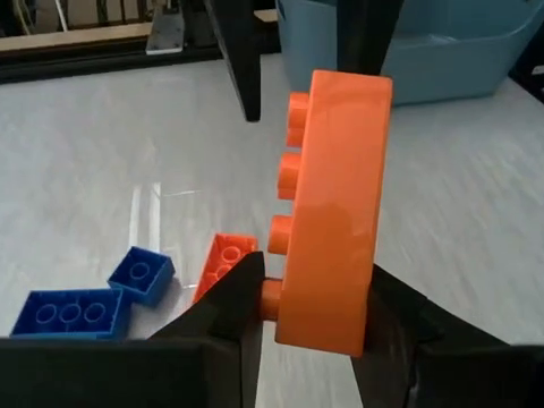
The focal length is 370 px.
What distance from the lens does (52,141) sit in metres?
0.399

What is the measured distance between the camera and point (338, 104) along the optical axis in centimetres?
8.9

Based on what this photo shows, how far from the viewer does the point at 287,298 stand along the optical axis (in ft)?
0.270

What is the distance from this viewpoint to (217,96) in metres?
0.455

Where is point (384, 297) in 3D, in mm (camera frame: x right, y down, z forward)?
(23, 19, 76)

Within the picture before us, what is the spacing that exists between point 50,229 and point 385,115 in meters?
0.313

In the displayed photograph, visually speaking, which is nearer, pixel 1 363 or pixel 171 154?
pixel 1 363

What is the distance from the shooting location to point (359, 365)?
0.086m

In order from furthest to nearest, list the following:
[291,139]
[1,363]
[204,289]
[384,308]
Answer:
[204,289] > [291,139] > [384,308] > [1,363]

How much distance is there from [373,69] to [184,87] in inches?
16.03

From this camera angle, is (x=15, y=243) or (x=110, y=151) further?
(x=110, y=151)

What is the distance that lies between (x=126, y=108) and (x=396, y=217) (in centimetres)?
33.5

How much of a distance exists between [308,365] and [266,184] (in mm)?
168

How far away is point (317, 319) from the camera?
81mm

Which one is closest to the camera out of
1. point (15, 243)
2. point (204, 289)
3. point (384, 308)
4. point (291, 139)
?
point (384, 308)

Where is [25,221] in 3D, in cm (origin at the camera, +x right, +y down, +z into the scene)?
(-21.9, 1.6, 31.5)

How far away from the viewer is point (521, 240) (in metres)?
0.292

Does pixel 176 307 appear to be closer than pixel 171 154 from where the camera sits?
Yes

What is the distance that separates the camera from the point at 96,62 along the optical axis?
0.504 meters

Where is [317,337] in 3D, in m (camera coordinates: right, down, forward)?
(0.010, 0.029, 0.081)

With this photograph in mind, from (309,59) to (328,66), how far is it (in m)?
0.020

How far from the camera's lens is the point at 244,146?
0.383 metres

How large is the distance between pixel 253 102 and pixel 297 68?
1.030 ft
